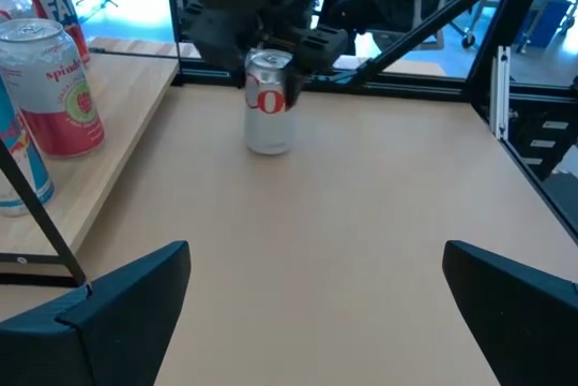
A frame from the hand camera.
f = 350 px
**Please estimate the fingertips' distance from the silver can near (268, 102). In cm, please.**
33.4

